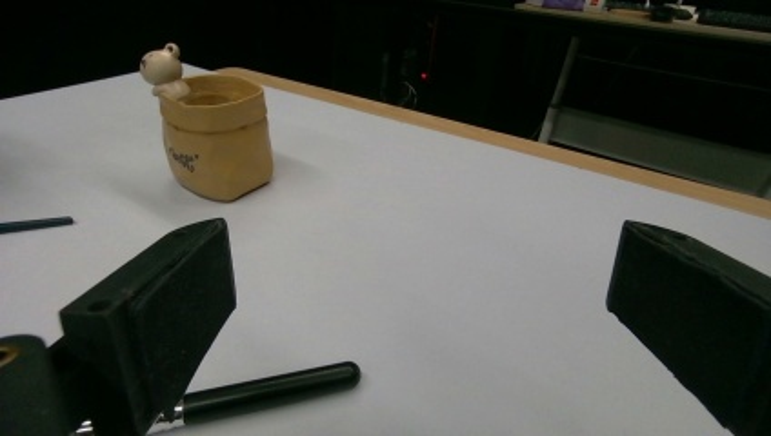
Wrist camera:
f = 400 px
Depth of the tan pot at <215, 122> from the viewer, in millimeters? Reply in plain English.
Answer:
From the viewpoint of this photo, the tan pot at <215, 122> is 268 mm away.
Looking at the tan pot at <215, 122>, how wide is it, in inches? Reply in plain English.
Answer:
The width across the tan pot at <215, 122> works out to 3.0 in.
